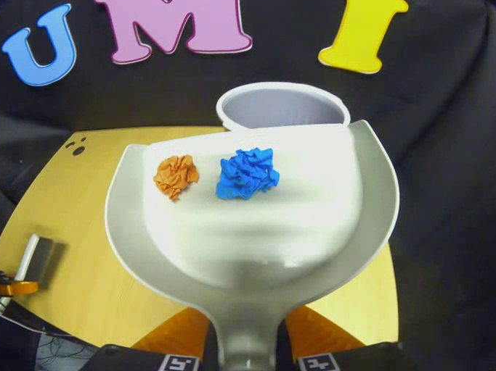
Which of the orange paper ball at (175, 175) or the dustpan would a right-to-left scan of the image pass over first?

The dustpan

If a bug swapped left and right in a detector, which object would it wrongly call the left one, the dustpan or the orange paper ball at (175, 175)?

The dustpan

